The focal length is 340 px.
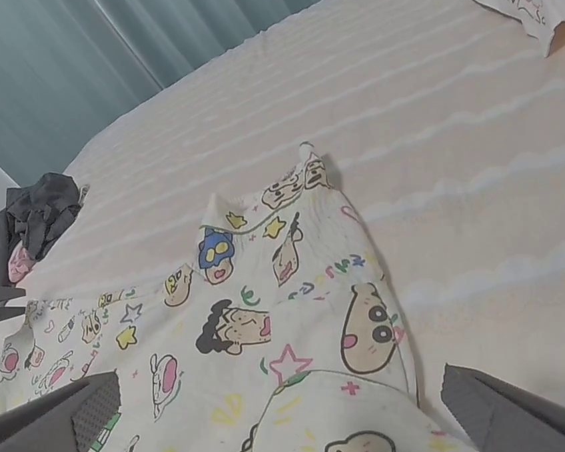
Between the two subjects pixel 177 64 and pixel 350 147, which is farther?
pixel 177 64

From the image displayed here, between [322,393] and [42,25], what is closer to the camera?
[322,393]

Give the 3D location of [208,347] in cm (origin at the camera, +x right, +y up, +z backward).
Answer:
(-5.3, -8.8, -24.0)

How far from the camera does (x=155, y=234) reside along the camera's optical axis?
0.428 metres

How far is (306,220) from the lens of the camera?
0.249 meters

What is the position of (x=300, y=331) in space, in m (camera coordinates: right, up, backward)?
(0.010, -0.060, -0.191)

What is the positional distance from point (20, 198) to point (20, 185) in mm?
1988

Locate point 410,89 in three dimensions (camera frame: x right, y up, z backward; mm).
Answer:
(140, 147, -347)

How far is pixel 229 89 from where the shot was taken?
751 millimetres

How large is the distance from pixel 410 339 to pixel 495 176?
129 millimetres

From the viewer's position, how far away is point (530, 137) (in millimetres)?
219

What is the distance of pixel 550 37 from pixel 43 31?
2.050 metres

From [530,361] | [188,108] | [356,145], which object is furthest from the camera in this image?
[188,108]

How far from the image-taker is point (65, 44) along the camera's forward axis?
1.443m

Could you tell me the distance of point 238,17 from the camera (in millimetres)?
1333

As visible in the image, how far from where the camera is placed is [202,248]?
1.016 feet

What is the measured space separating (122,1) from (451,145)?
1660 millimetres

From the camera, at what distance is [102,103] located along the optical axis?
1682 millimetres

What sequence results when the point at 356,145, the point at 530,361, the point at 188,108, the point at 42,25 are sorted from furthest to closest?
the point at 42,25 > the point at 188,108 > the point at 356,145 > the point at 530,361

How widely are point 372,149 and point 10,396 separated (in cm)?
52.3

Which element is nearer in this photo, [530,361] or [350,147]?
[530,361]

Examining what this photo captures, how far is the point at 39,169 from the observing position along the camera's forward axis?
205.1cm

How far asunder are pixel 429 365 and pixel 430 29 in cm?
45.2
